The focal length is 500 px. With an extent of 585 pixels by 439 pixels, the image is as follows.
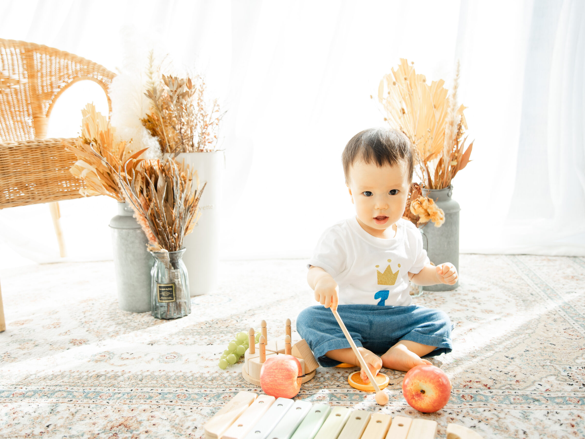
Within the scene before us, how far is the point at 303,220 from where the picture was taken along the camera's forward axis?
2.55 meters

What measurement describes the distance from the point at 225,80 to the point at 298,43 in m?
0.40

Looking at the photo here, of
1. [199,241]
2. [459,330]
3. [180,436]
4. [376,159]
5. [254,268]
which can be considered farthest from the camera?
[254,268]

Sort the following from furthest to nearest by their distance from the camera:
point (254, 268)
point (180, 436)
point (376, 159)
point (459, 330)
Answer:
point (254, 268)
point (459, 330)
point (376, 159)
point (180, 436)

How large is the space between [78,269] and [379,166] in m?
1.59

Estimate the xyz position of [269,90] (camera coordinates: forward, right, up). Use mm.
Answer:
(2418, -111, 628)

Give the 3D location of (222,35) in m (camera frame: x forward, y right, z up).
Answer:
(2.40, -0.34, 0.89)

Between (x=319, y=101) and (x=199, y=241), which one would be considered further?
(x=319, y=101)

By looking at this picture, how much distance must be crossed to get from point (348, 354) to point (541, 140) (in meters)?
1.77

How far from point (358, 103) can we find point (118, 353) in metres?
1.63

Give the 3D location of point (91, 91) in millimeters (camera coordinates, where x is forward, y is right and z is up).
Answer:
(2559, -1042, 665)

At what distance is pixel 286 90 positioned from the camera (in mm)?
2443

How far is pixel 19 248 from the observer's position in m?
2.41

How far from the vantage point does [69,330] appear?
156cm

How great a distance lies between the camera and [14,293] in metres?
1.93

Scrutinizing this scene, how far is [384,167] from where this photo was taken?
1.24m

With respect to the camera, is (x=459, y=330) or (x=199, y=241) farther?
(x=199, y=241)

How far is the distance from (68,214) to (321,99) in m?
1.45

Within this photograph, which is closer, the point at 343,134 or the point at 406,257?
the point at 406,257

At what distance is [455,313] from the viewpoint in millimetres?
1640

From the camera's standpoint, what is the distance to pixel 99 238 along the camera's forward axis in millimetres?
2606

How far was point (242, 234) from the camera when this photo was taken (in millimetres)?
2535

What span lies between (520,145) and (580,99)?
0.32 meters
